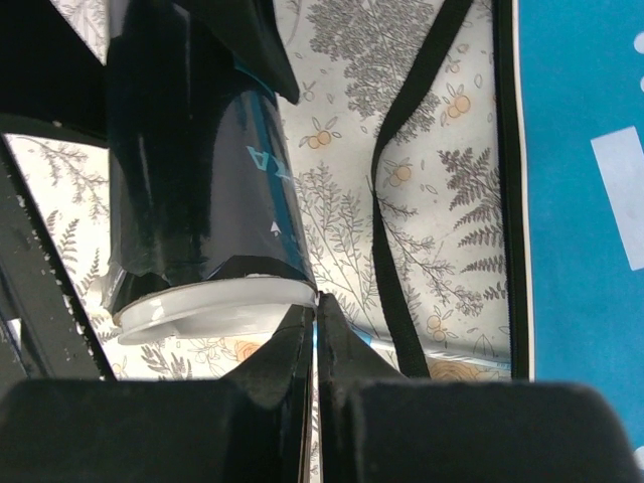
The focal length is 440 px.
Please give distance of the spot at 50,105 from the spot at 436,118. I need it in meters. ~0.230 meters.
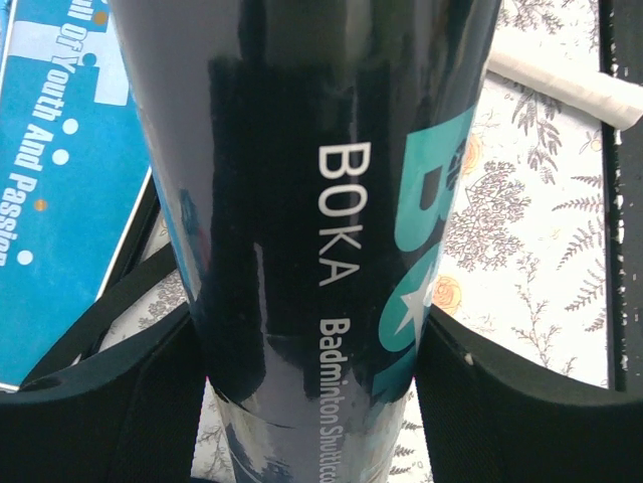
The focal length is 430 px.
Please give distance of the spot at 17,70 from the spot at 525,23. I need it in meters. ~0.388 meters.
